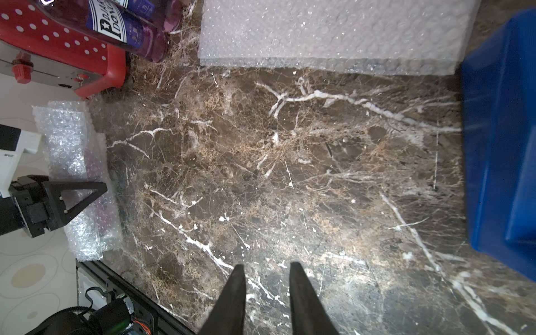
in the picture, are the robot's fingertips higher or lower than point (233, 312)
Higher.
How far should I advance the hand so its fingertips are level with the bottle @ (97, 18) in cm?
23.3 centimeters.
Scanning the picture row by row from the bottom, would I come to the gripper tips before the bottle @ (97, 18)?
Yes.
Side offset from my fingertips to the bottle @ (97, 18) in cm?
22.2 centimeters left.
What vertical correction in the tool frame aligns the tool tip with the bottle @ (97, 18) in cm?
14.0 centimeters up.
